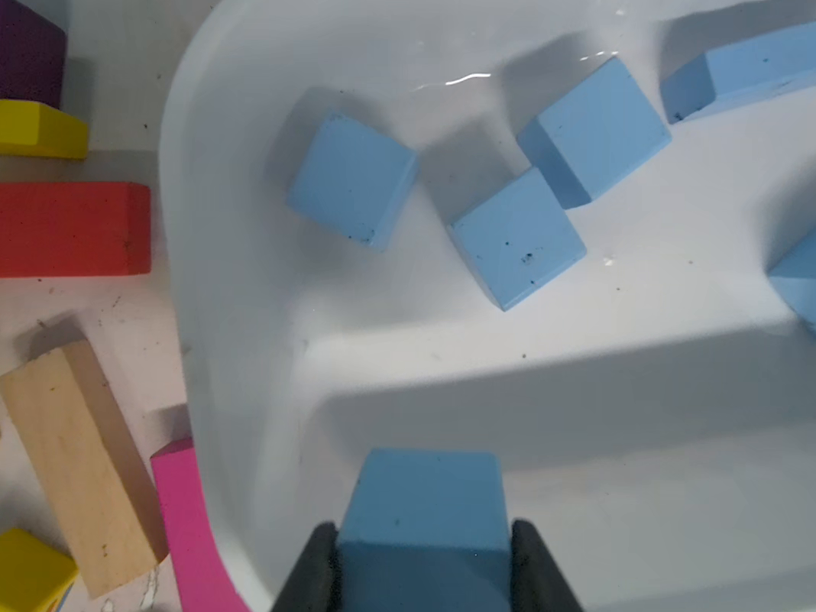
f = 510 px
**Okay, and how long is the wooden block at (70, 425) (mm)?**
I'd guess 74 mm.

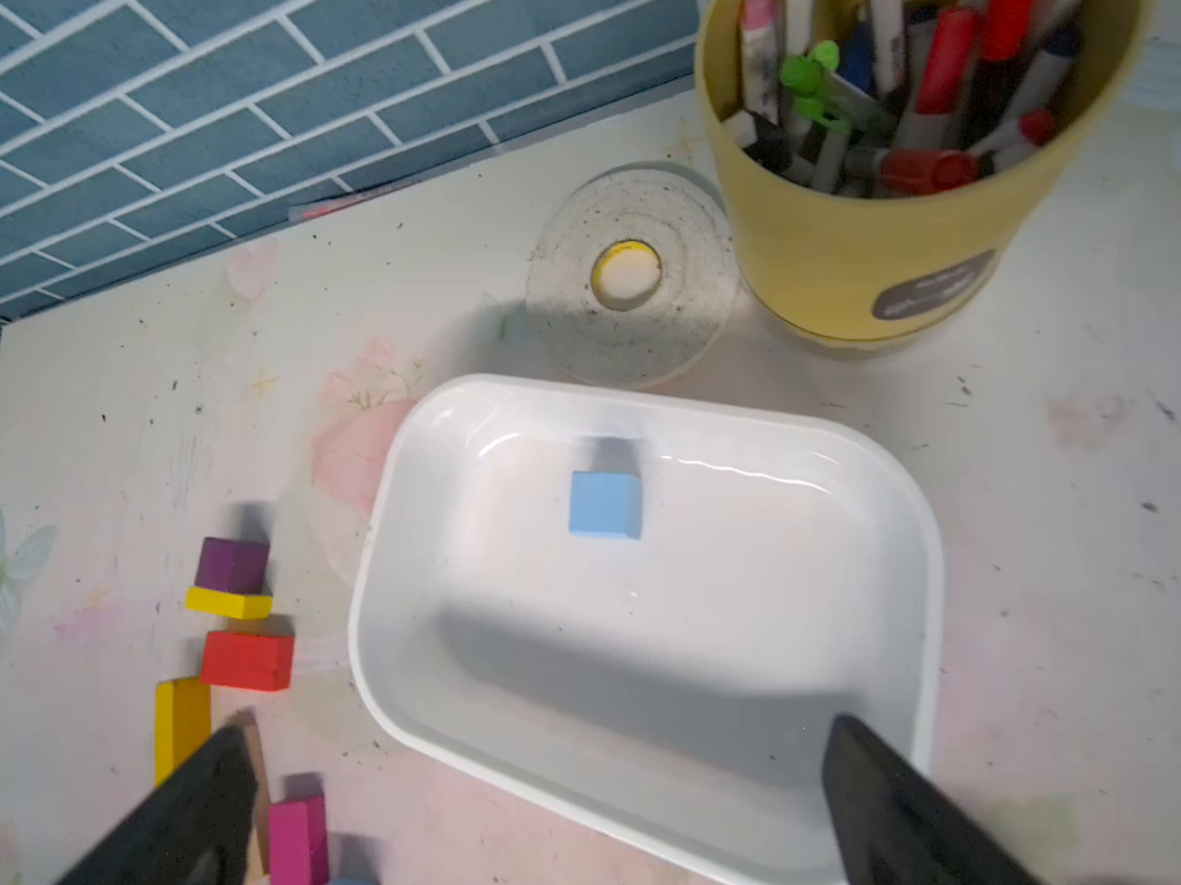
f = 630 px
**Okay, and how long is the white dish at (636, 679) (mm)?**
I'd guess 247 mm.

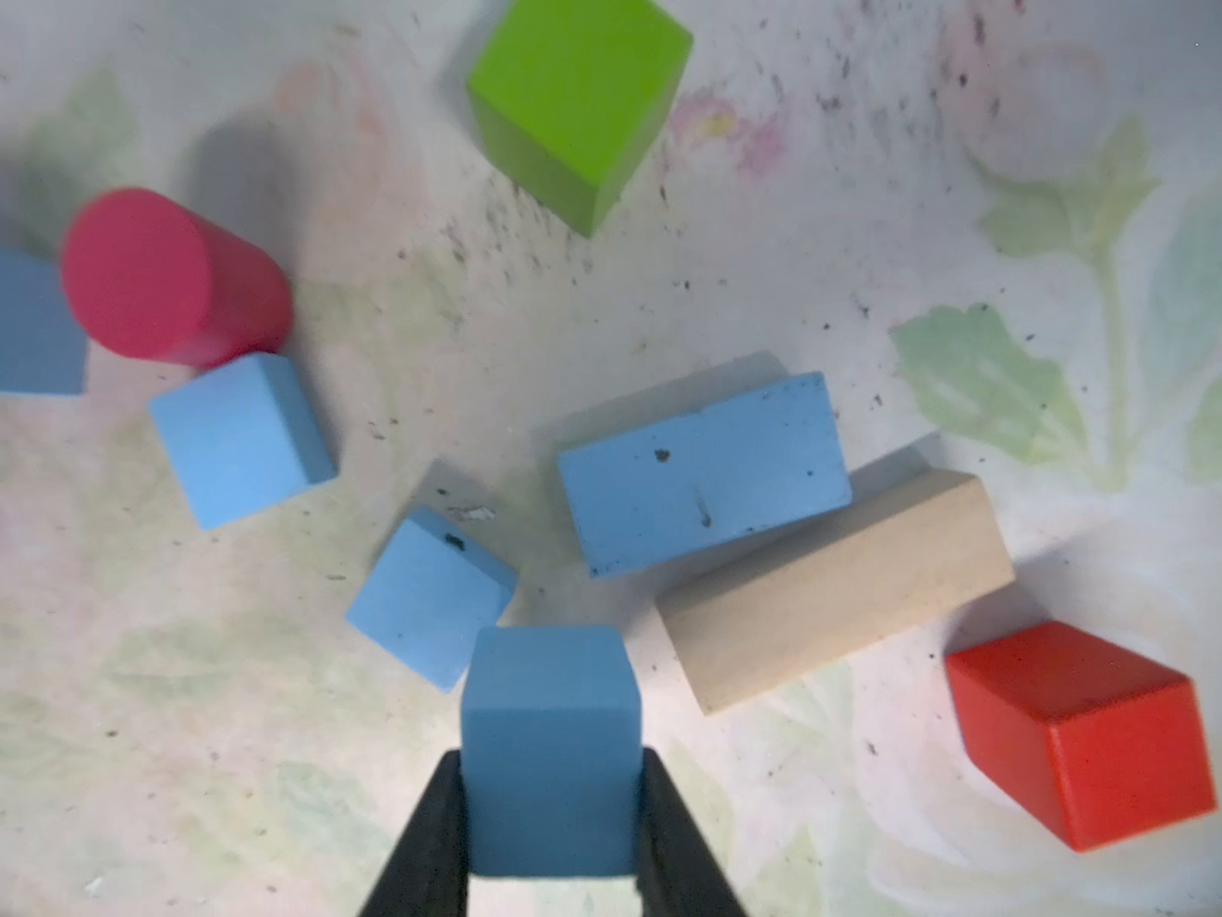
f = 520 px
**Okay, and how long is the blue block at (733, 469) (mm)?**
I'd guess 60 mm.

